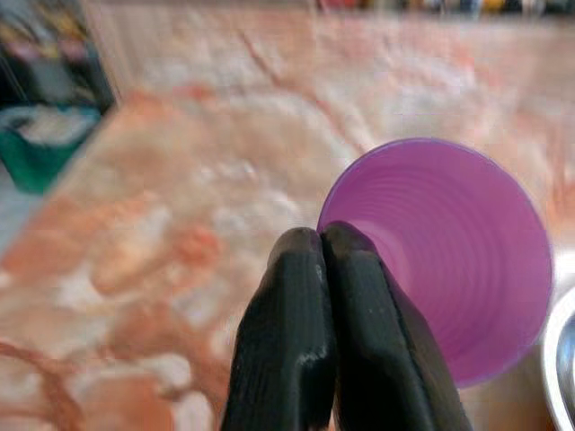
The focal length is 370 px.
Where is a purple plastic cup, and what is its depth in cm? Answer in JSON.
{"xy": [452, 224], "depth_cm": 14.1}
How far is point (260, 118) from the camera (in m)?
0.458
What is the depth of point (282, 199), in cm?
34.5
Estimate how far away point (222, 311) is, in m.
0.261
